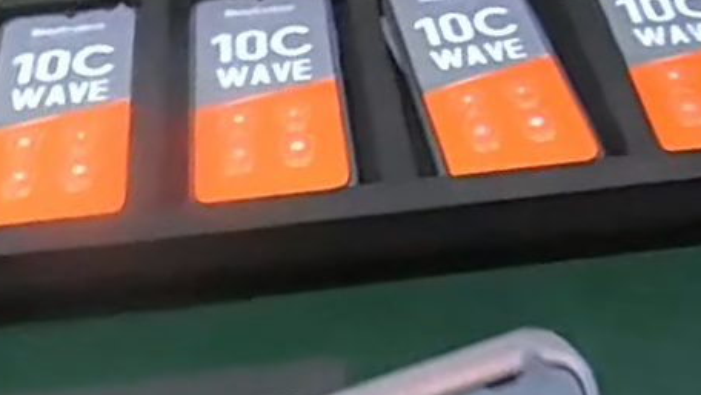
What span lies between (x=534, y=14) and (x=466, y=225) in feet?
0.526

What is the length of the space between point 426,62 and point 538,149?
0.296 ft

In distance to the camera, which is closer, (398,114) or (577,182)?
(577,182)

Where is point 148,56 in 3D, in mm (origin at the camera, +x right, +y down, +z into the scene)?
(-108, -76, 569)

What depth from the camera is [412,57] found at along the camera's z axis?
0.557m

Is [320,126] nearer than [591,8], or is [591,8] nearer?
[320,126]

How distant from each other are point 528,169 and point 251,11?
0.196m

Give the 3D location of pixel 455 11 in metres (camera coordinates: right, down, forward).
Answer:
(0.059, -0.104, 0.586)

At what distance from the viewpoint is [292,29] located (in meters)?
0.580

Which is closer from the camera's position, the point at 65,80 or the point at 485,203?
the point at 485,203

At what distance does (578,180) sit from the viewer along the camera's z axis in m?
0.474

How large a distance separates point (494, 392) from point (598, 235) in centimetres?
30.3

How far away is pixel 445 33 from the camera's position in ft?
1.880

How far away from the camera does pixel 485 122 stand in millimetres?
515

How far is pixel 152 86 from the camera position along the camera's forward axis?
0.551 metres

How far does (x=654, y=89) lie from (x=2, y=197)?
32.4cm

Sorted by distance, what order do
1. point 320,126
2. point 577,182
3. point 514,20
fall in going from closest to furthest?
1. point 577,182
2. point 320,126
3. point 514,20

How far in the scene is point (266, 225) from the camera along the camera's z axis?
47.2 centimetres

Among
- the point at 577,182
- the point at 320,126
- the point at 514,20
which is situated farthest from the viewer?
the point at 514,20

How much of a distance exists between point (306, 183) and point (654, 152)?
6.44 inches

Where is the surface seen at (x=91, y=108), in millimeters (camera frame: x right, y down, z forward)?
(-133, -46, 545)

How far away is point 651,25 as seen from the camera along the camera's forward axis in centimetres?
56.7

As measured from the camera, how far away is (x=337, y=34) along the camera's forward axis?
1.892ft
